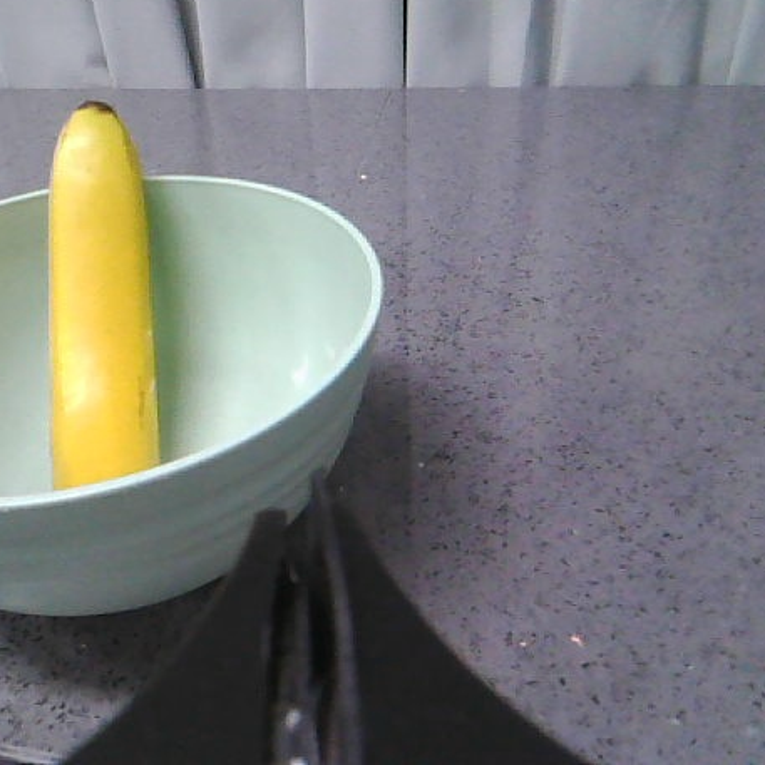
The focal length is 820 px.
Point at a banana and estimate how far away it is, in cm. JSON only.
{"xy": [99, 236], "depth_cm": 32.1}
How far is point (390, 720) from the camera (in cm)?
6.6
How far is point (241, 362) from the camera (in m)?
0.363
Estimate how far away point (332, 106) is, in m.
0.713
